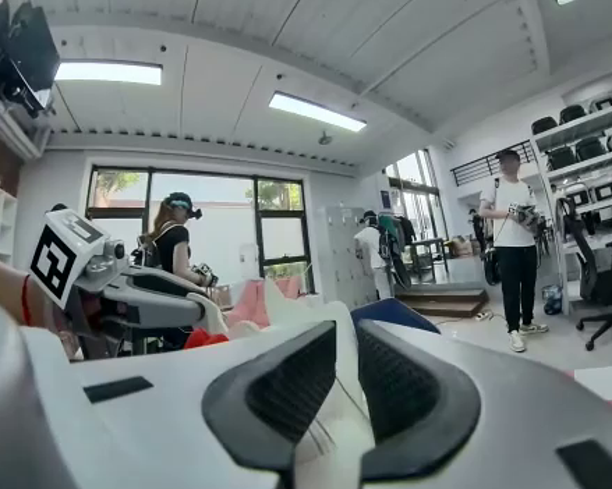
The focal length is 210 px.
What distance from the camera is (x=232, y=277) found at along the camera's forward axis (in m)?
3.48

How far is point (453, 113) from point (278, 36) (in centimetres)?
278.1

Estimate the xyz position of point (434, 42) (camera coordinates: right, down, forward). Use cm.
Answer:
(120.7, -201.3, 128.2)

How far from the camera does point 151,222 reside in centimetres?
288.2

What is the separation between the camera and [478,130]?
4945mm

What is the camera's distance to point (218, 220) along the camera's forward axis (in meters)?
3.41

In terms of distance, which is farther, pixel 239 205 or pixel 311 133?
pixel 239 205

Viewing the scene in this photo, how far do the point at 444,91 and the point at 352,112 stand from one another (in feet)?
4.33

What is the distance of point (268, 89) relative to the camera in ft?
6.70

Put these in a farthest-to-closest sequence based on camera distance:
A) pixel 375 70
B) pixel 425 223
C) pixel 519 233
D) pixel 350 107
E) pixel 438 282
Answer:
pixel 425 223 → pixel 438 282 → pixel 350 107 → pixel 375 70 → pixel 519 233

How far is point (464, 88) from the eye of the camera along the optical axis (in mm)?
1845

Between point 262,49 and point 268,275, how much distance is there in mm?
3249

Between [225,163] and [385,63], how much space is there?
9.000 feet

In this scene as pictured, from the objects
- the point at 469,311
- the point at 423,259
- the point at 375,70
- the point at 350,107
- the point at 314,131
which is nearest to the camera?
the point at 375,70

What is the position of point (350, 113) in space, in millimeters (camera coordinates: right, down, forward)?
(581, -1834, 2557)

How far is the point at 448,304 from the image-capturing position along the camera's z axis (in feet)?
8.19

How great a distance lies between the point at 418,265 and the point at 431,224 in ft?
8.30

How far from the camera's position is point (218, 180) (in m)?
3.42

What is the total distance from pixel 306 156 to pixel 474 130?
6.21 metres

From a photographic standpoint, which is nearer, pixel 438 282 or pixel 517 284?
pixel 517 284

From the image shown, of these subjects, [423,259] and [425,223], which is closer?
[423,259]

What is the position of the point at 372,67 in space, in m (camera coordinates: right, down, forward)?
(0.661, -1.909, 1.726)

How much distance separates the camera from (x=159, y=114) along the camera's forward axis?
218.6cm
